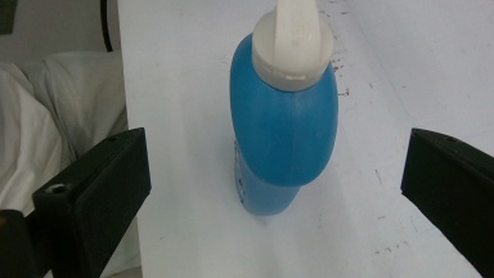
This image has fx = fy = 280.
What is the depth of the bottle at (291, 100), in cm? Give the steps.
Actual span ≈ 4.9 cm
Endpoints: (230, 104), (337, 98)
Apparent span = √((337 - 230)² + (104 - 98)²) = 107 px
Distance = focal length × actual span / apparent span = 280 × 4.9 / 107 = 12.8 cm
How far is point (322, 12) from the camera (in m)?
0.37
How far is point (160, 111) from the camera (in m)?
0.31
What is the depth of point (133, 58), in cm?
33.6
